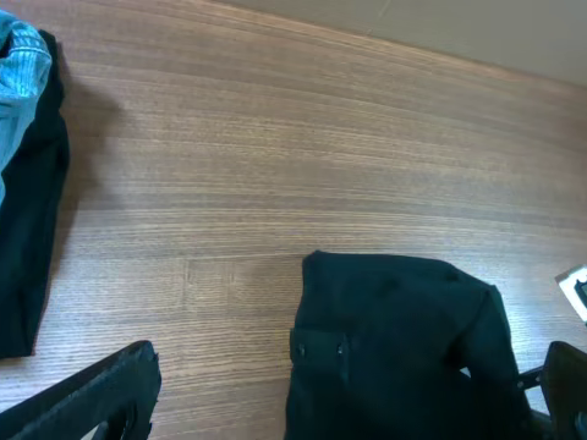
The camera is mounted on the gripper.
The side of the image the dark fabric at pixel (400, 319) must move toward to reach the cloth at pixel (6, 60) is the left.
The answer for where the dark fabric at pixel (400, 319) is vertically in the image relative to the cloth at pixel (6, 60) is down.
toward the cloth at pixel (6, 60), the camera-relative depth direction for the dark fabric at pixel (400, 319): closer
